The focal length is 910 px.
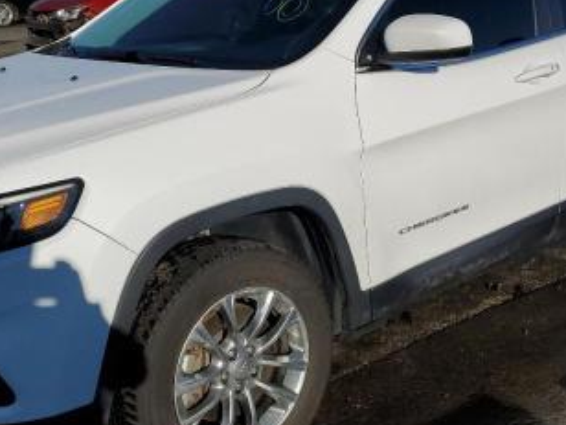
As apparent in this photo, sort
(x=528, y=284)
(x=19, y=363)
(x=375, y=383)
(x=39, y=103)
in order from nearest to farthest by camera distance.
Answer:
(x=19, y=363) < (x=39, y=103) < (x=375, y=383) < (x=528, y=284)

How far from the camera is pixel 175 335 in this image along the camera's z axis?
2.65 metres

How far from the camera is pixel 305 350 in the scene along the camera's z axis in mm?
3052

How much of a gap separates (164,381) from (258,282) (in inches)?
16.4

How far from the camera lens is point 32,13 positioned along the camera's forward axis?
15299 mm

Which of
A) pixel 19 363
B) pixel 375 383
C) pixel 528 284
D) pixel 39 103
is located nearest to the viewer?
pixel 19 363

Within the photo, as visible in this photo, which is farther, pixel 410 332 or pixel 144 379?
pixel 410 332

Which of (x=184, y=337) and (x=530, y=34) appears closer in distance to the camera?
(x=184, y=337)

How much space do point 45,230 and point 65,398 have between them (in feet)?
1.52

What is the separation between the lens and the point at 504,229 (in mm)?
3718

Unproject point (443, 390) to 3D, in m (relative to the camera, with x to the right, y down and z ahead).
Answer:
(0.63, 0.70, 3.64)

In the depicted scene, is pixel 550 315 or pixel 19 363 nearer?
pixel 19 363

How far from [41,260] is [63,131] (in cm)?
46

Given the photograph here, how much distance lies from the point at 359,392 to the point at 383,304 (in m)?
0.51

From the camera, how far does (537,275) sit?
487 cm

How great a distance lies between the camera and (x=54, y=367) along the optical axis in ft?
8.07

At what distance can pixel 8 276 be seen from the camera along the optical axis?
7.82ft

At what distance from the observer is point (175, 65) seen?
338 centimetres

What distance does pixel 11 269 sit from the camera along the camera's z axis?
93.9 inches

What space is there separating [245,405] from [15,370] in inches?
33.2

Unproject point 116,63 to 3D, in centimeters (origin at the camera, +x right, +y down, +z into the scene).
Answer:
(-65, -58, 354)

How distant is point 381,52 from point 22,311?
1550 mm

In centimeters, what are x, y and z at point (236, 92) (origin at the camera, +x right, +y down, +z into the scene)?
(-15, -38, 293)
